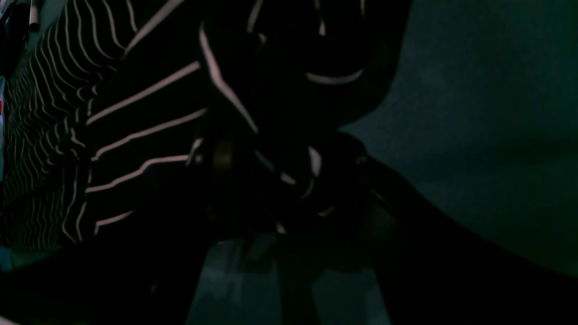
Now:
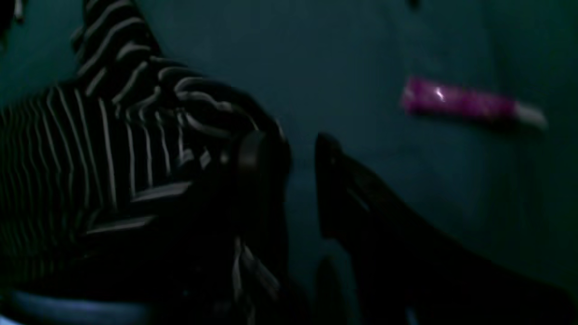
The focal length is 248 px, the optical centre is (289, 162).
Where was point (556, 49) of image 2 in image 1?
out of view
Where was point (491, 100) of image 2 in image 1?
out of view
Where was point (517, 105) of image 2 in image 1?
out of view
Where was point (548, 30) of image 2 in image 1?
out of view
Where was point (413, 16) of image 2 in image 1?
out of view
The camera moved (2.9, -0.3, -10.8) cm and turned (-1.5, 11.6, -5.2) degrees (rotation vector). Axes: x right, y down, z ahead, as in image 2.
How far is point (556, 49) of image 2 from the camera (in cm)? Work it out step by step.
In image 1: out of view, so can't triangulate
Depth by eye ≈ 16.8 cm
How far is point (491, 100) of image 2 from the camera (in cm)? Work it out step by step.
In image 1: out of view, so can't triangulate
Depth by eye ≈ 17.7 cm
